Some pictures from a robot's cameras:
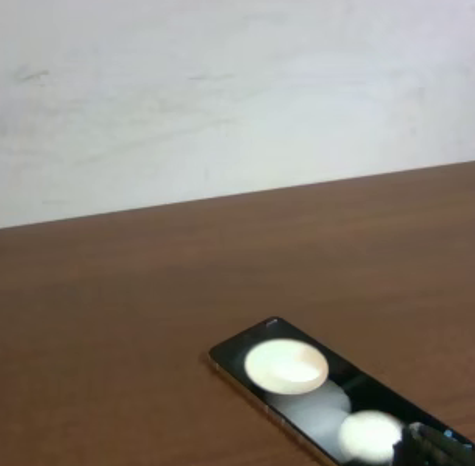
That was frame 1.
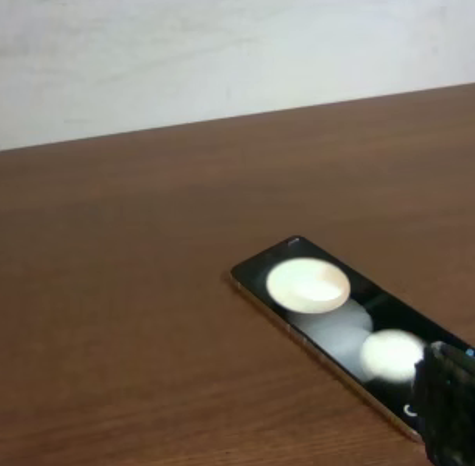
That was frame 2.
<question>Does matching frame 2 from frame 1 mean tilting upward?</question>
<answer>no</answer>
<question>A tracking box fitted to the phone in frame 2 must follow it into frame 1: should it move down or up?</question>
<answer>down</answer>
